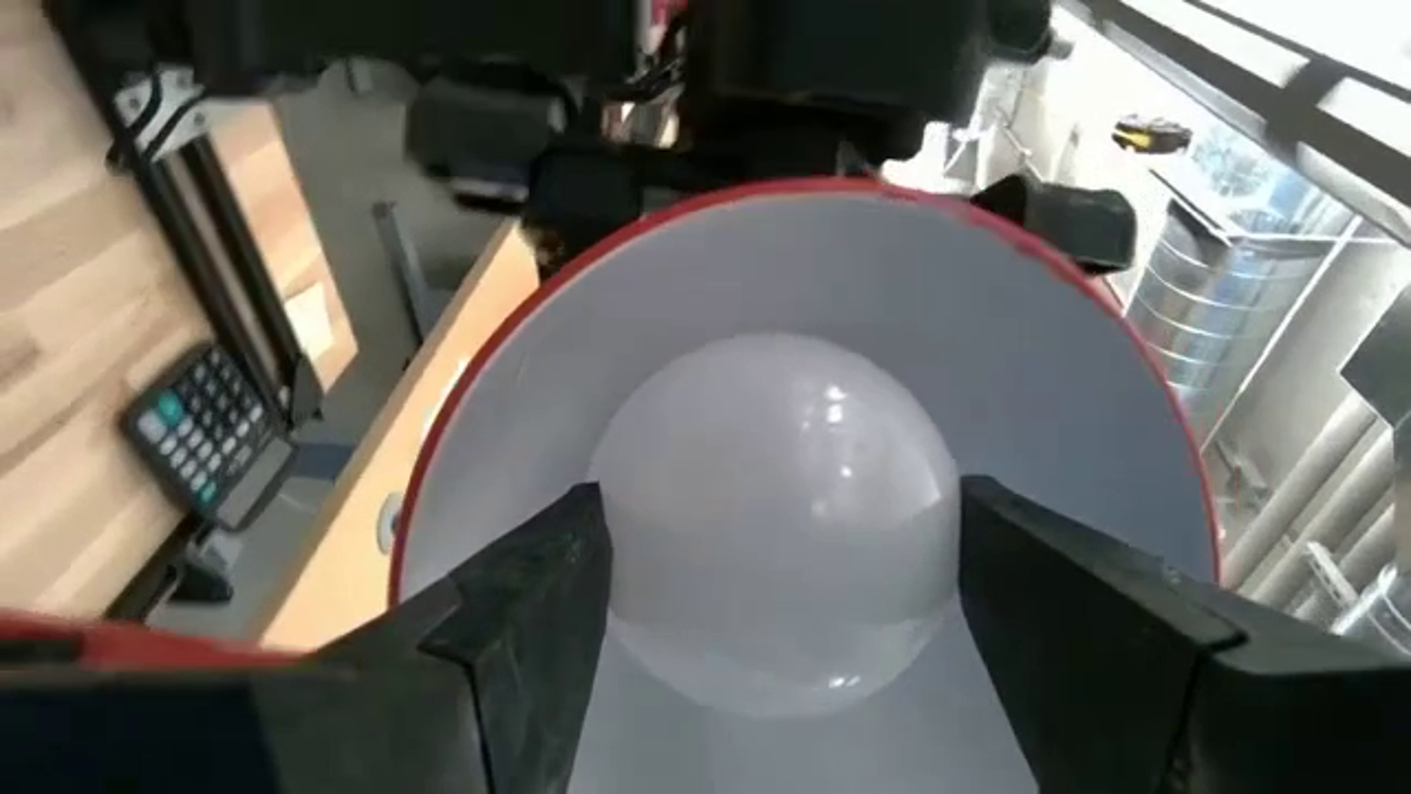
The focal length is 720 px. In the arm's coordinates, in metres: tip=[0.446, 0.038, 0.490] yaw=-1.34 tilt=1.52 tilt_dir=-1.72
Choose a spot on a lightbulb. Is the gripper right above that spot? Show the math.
Lightbulb: at (777, 477)
Spot straight below the gripper: (772, 517)
Gap right in the picture ≈ -0.006 m
Gap up in the picture ≈ 0.017 m
Picture right, in the arm's axes = (cos(yaw), sin(yaw)) = (cos(-1.34), sin(-1.34)) = (0.229, -0.973)
Picture up, in the arm's axes = (-sin(yaw), cos(yaw)) = (0.973, 0.229)
Move = gap right × picture right + gap up × picture up = -0.006 × (0.229, -0.973) + 0.017 × (0.973, 0.229) = (0.015, 0.010) m
New position = tip + move = (0.446, 0.038) + (0.015, 0.010) = (0.461, 0.048) m
Length of the move = √(0.015² + 0.010²) = 0.018 m
Lined up (within 0.02 m)? 0.018 < 0.02, so yes
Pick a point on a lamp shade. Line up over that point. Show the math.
Lamp shade: at (781, 318)
Spot straight below the gripper: (772, 517)
Gap right in the picture ≈ 0.017 m
Gap up in the picture ≈ 0.025 m
Picture right, in the arm's axes = (cos(yaw), sin(yaw)) = (cos(-1.34), sin(-1.34)) = (0.229, -0.973)
Picture up, in the arm's axes = (-sin(yaw), cos(yaw)) = (0.973, 0.229)
Move = gap right × picture right + gap up × picture up = 0.017 × (0.229, -0.973) + 0.025 × (0.973, 0.229) = (0.028, -0.011) m
New position = tip + move = (0.446, 0.038) + (0.028, -0.011) = (0.474, 0.027) m
Length of the move = √(0.028² + (-0.011)²) = 0.030 m
Lined up already (within 0.02 m)? 0.030 ≥ 0.02, so no
